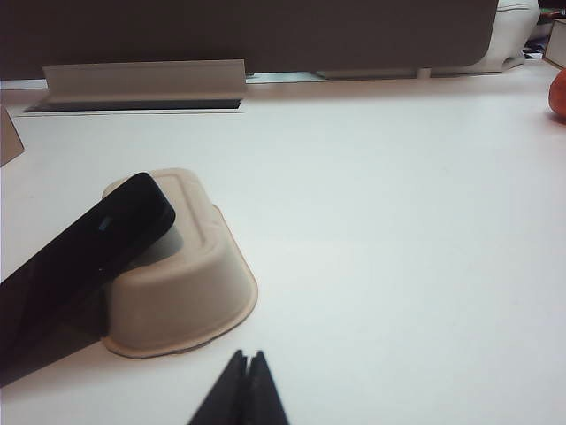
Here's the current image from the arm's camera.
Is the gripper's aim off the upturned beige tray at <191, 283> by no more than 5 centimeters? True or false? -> False
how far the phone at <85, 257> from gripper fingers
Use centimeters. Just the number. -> 21.7
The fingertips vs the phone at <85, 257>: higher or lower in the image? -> Lower
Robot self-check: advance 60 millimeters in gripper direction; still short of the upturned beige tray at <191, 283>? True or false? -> True
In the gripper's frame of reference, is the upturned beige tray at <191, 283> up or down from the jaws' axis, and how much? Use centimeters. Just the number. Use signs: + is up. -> -9.7
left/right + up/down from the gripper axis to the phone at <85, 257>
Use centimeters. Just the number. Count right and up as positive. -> (-13.1, -8.7)
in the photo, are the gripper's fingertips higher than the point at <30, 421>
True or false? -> True
